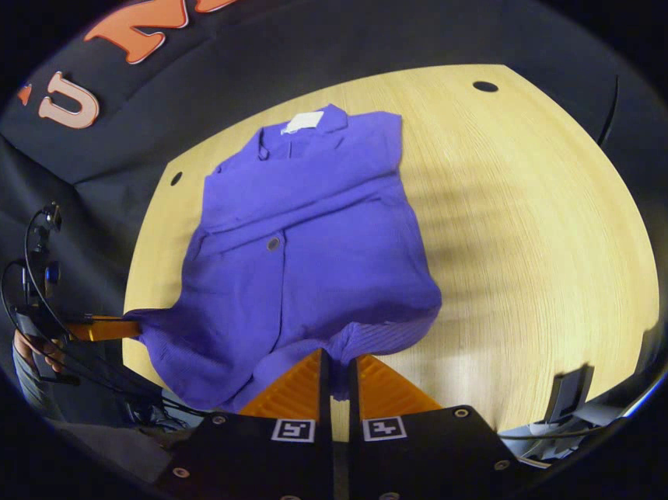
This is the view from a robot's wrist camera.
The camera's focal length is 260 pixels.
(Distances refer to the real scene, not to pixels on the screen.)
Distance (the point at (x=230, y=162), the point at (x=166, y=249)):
26.0cm
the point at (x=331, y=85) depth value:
47.3cm
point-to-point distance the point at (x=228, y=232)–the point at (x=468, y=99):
49.6cm
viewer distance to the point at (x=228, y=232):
35.8cm
